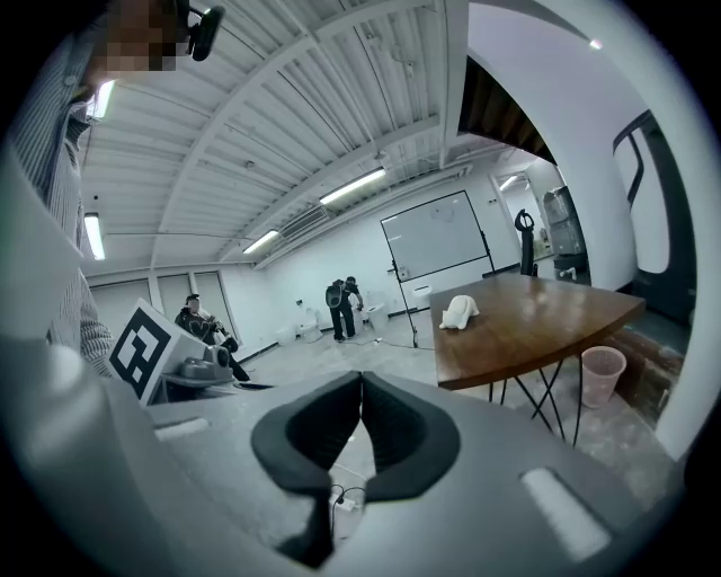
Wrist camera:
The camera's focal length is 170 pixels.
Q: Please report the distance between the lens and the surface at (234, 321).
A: about 4.02 meters
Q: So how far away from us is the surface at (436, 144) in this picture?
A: about 2.38 meters
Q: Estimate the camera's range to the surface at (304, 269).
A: about 4.67 meters
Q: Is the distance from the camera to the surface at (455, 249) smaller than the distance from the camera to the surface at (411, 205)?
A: yes
